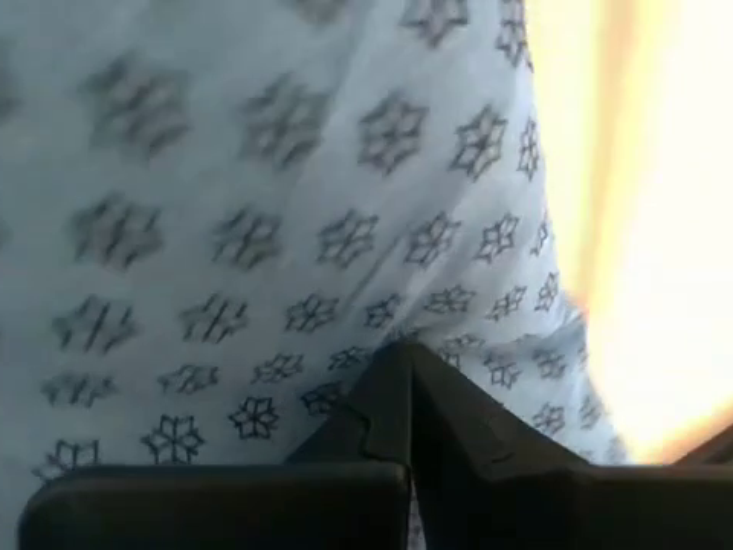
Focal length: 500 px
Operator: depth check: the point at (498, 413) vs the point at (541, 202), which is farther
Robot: the point at (541, 202)
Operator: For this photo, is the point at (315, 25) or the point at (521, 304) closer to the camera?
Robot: the point at (315, 25)
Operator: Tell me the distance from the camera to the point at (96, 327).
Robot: 0.079 m
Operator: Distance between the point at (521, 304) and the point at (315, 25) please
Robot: 0.076 m
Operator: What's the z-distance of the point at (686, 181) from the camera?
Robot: 0.155 m
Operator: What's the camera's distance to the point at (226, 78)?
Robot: 0.073 m
